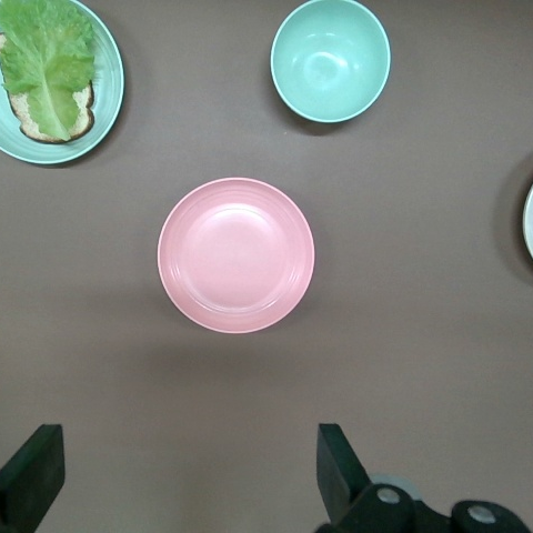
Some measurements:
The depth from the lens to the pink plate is 22 inches.
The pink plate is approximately 8 inches in width.
